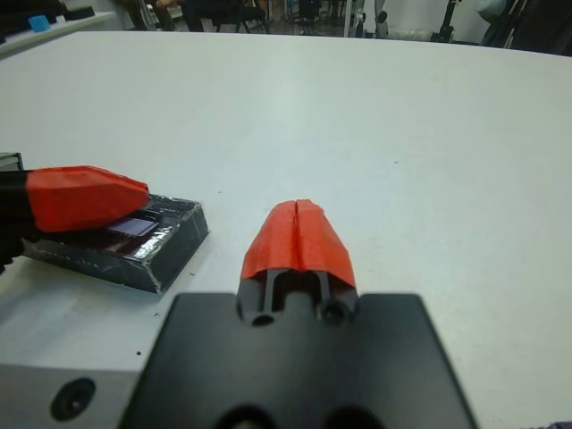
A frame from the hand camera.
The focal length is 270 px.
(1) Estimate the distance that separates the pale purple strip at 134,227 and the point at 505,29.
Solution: Somewhere around 308.3 cm.
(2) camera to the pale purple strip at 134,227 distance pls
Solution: Roughly 15.1 cm.
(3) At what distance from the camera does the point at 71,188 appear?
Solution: 13.1 cm, roughly.
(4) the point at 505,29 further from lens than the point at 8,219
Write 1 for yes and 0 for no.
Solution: 1
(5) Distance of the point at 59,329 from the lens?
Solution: 14.0 cm.
